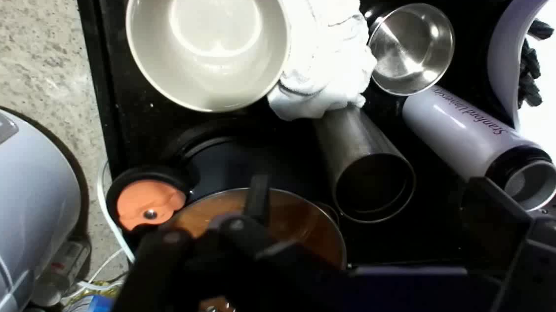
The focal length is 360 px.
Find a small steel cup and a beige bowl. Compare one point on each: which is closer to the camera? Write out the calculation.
Small steel cup: pixel (415, 34), depth ≈ 47.3 cm
Beige bowl: pixel (217, 19), depth ≈ 41.2 cm
Comparison: 41.2 < 47.3
Closer: beige bowl
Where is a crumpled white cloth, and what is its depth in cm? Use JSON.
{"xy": [322, 44], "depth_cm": 42.8}
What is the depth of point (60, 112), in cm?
50.2
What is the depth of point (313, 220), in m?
0.400
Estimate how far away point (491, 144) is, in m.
0.353
